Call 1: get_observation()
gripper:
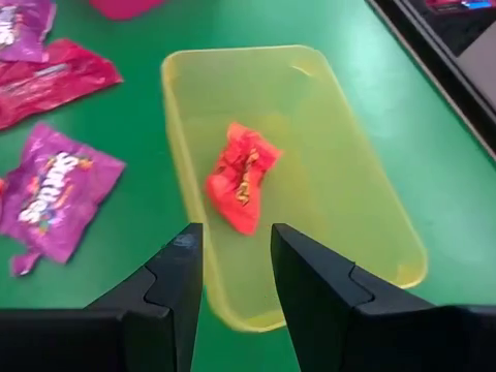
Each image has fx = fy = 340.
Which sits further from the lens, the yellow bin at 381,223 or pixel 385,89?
Pixel 385,89.

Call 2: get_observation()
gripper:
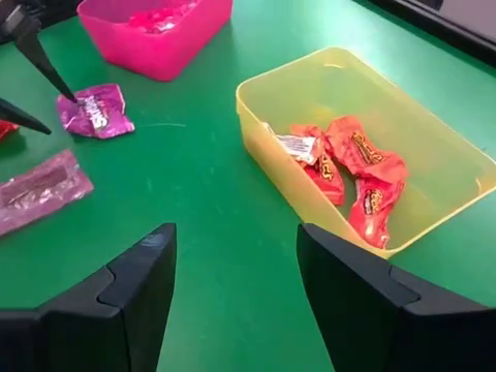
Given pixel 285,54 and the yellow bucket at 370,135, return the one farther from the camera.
Pixel 285,54.

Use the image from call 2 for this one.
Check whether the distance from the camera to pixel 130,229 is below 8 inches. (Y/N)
N.

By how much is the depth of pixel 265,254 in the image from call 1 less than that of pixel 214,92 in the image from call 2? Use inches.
5.4 inches.

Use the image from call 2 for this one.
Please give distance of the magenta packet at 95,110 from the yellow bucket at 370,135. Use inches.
11.2 inches.

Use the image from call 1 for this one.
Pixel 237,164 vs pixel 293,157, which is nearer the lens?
Pixel 237,164.

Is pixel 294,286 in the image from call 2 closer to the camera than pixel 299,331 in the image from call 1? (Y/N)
N.

